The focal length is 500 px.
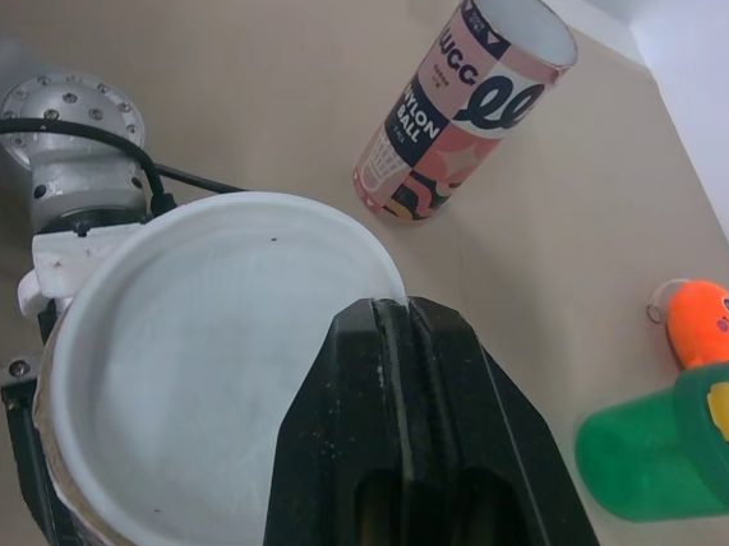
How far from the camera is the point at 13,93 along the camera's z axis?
0.201 meters

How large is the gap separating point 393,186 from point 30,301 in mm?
209

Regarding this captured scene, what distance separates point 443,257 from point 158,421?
283mm

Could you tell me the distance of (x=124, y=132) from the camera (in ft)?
0.716

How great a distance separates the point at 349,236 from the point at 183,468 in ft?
0.183

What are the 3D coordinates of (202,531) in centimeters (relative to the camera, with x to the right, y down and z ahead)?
(-2.8, 4.4, 8.5)

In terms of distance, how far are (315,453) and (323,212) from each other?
0.199ft

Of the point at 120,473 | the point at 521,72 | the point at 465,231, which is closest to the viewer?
the point at 120,473

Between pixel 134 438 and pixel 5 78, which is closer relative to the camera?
pixel 134 438

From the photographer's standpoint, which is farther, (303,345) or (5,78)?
(5,78)

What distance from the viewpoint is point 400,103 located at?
0.985 ft

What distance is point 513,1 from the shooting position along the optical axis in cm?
26.5

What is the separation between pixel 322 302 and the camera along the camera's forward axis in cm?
10.8

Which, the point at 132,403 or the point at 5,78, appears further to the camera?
the point at 5,78

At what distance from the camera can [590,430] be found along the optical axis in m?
0.325

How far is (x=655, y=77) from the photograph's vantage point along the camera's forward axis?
70.5 centimetres

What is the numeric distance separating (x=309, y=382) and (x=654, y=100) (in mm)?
760

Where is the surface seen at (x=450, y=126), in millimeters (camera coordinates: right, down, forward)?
(47, -80, 278)

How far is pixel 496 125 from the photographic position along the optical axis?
27.4 centimetres

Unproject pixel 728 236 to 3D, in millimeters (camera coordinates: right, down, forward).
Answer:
(405, -41, 568)

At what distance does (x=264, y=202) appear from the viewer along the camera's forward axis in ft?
0.348

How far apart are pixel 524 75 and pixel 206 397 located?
0.221m

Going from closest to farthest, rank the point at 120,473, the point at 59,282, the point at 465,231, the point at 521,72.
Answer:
the point at 120,473 < the point at 59,282 < the point at 521,72 < the point at 465,231
